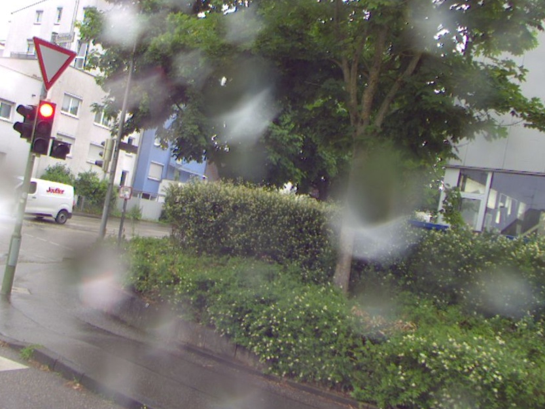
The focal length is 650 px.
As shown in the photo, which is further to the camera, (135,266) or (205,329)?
(135,266)

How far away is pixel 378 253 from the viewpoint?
29.2ft

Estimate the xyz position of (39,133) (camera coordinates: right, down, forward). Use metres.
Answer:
(-15.99, -4.72, 42.87)

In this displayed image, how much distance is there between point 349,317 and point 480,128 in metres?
3.18

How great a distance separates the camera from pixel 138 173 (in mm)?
53637

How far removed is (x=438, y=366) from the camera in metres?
5.97

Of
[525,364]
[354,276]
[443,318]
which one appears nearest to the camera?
[525,364]

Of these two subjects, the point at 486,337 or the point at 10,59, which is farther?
the point at 10,59

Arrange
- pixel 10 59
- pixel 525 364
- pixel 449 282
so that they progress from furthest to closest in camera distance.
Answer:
pixel 10 59, pixel 449 282, pixel 525 364

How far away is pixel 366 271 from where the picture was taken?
8941 millimetres

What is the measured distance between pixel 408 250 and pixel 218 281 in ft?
8.18

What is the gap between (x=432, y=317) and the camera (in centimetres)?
714

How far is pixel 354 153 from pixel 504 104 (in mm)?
2761

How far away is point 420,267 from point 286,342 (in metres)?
2.37

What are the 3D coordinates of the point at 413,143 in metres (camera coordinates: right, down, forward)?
(1.80, -0.76, 8.75)

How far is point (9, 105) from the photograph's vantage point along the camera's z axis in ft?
135

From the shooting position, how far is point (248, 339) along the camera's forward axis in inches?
288

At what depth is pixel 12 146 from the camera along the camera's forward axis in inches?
1636

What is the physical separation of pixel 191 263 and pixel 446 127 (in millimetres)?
3917

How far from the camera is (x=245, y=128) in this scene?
15357mm

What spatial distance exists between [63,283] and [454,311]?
8181 millimetres

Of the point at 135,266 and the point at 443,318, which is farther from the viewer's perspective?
the point at 135,266

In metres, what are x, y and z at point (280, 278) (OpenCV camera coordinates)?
(0.09, 0.93, 8.52)
